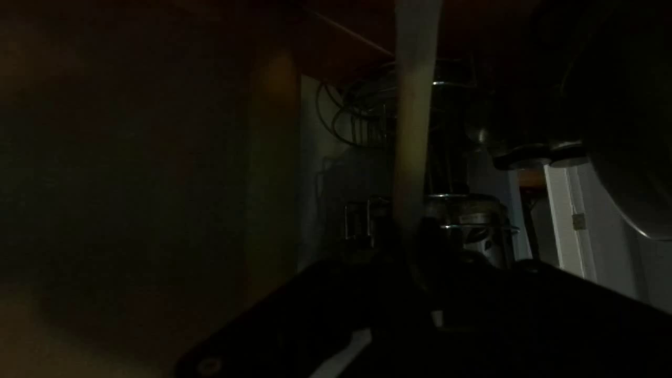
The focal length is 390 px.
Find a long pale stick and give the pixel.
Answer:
(415,131)

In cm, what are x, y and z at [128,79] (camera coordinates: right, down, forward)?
(-11.4, -6.1, 20.9)

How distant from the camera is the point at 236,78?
255mm

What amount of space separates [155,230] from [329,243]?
228 millimetres

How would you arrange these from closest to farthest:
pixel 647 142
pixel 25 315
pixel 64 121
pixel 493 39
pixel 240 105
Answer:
pixel 25 315 → pixel 64 121 → pixel 240 105 → pixel 647 142 → pixel 493 39

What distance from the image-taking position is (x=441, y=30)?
1.078ft

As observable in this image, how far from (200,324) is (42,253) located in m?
0.081

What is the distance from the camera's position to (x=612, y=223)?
1058mm

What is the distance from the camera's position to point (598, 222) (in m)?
1.106

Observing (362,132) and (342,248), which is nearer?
(342,248)

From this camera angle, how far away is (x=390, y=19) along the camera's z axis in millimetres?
313

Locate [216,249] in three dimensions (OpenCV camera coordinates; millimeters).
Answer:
(-70, 33, 222)

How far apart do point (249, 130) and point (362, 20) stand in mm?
139

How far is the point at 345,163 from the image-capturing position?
44.6 cm

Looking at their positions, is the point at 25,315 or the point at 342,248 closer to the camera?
the point at 25,315

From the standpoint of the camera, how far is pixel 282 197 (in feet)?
0.846

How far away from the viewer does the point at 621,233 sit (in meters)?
1.028

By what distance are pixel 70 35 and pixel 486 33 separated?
0.303 m
